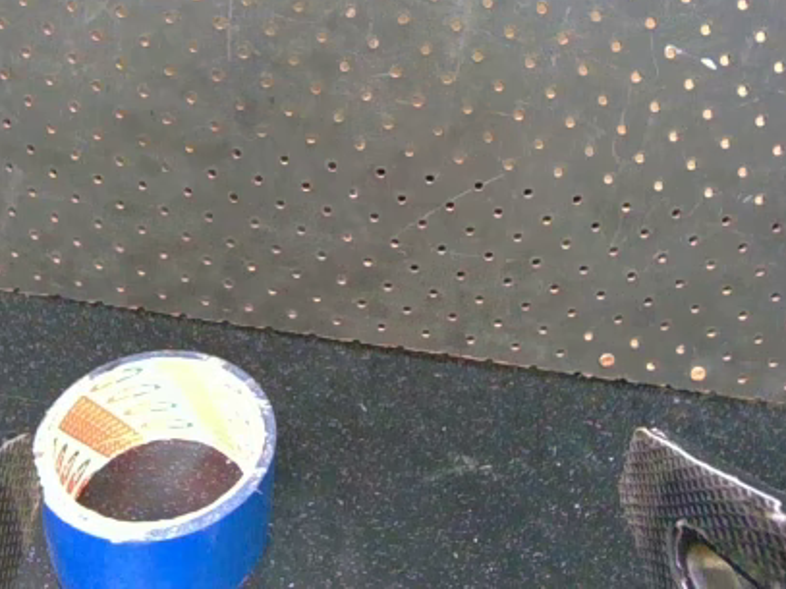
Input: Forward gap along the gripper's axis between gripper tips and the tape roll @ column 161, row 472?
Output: The tape roll @ column 161, row 472 is 5.2 in ahead.
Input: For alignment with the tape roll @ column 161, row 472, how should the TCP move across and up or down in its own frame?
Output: The gripper should go 3.2 in to the left and 6.1 in down.
